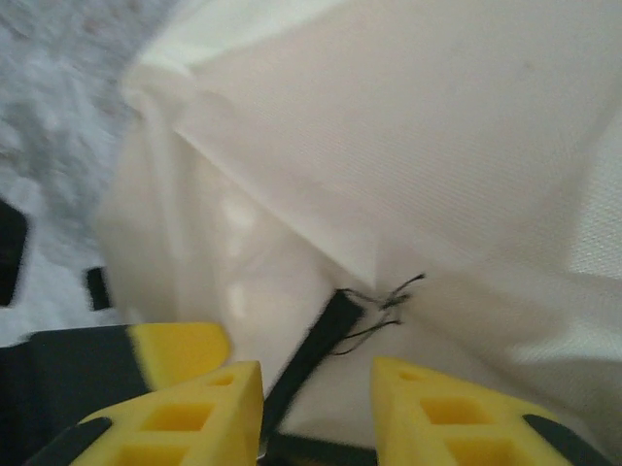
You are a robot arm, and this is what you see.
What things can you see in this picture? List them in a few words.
Pale fabric, dark frayed strap, yellow gripper fingers, yellow-and-black object
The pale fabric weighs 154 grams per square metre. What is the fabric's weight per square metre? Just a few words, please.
154 grams per square metre
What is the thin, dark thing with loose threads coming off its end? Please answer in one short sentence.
It looks like a dark fabric strap with a frayed end.
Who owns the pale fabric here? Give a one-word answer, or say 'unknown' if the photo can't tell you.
Unknown
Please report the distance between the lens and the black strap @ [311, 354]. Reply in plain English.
The black strap @ [311, 354] sits about 13.9 centimeters away.
